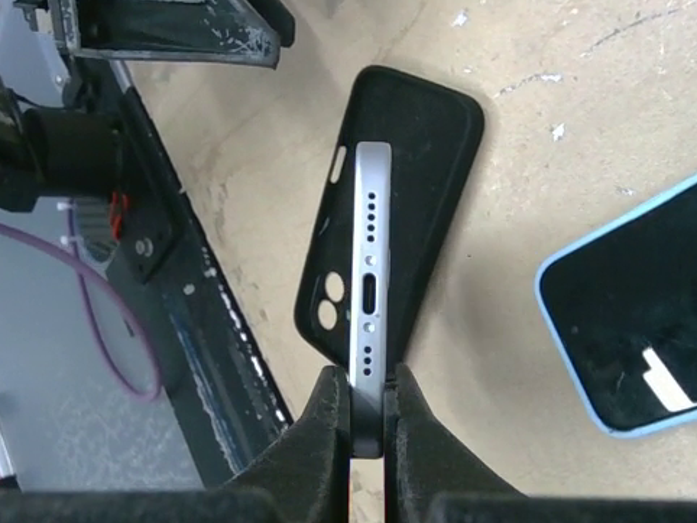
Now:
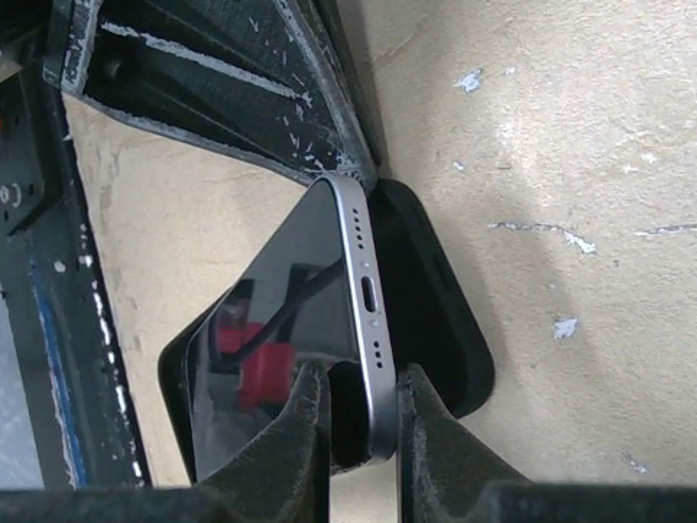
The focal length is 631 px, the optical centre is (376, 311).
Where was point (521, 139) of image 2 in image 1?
[500, 37]
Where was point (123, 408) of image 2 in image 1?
[260, 372]
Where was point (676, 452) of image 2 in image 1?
[645, 170]
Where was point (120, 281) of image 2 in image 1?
[241, 274]
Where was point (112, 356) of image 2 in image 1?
[244, 335]
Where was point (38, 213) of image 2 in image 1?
[166, 255]
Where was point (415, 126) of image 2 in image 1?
[434, 60]
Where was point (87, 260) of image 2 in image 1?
[212, 272]
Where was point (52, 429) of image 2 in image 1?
[201, 422]
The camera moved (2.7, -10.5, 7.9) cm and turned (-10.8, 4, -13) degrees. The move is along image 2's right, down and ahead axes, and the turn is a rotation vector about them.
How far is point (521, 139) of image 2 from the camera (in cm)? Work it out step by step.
Same point in image 1: (500, 37)
Lens distortion: small
Corrected for the turn = (500, 37) rotated by (10.8, -4, 13) degrees = (543, -77)
Parallax in y = -77 − 139 = -216 px
Pixels from centre = -77 − 311 = -388 px
Depth = (focal length × move down − pixels from centre × move ahead) / parallax = (631 × (-10.5) − (-388) × 7.9) / (-216) = (-6625.5 − (-3065.2)) / (-216) = -3560.3 / (-216) = 16.5 cm
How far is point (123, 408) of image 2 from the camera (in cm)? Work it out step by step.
Same point in image 1: (260, 372)
Lens distortion: small
Corrected for the turn = (260, 372) rotated by (10.8, -4, 13) degrees = (216, 220)
Parallax in y = 220 − 408 = -188 px
Pixels from centre = 220 − 311 = -91 px
Depth = (focal length × move down − pixels from centre × move ahead) / parallax = (631 × (-10.5) − (-91) × 7.9) / (-188) = (-6625.5 − (-718.9)) / (-188) = -5906.6 / (-188) = 31.4 cm
